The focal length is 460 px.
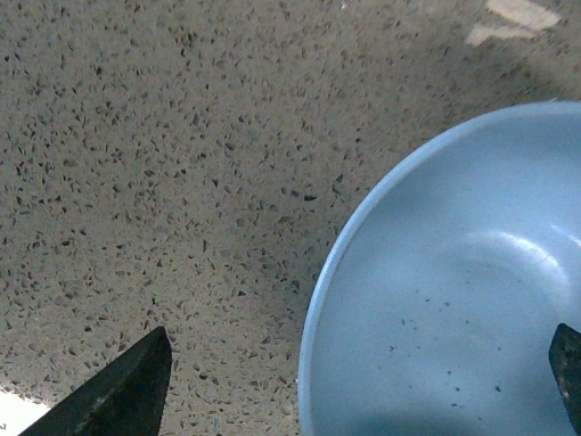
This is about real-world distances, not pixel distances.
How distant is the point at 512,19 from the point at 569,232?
0.266ft

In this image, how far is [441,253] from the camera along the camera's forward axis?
0.496 ft

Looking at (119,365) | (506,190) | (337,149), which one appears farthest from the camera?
(337,149)

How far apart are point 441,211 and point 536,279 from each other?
0.04 metres

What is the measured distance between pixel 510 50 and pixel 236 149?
0.11 metres

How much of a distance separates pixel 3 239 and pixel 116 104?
56mm

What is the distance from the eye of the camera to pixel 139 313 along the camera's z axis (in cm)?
14.8

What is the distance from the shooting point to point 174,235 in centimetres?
15.1

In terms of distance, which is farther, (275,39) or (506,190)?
(275,39)

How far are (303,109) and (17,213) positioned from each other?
0.10 metres

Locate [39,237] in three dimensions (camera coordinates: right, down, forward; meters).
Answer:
(-0.080, 0.006, 0.148)

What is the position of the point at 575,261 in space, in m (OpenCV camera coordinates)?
(0.097, 0.015, 0.148)

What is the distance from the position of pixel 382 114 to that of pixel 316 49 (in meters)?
0.03

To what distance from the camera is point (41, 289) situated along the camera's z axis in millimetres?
147

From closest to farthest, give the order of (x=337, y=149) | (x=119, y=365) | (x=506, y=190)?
(x=119, y=365), (x=506, y=190), (x=337, y=149)

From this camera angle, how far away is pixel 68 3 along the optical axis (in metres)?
0.16

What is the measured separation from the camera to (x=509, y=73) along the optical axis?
6.46 inches

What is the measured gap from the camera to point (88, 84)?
15.4 cm

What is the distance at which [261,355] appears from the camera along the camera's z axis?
14.8cm

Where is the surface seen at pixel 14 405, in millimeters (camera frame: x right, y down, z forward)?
(-86, 59, 141)

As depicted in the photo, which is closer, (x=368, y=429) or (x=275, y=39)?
(x=368, y=429)

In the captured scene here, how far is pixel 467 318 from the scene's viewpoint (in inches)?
5.97

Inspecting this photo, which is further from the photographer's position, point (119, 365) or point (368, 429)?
point (368, 429)
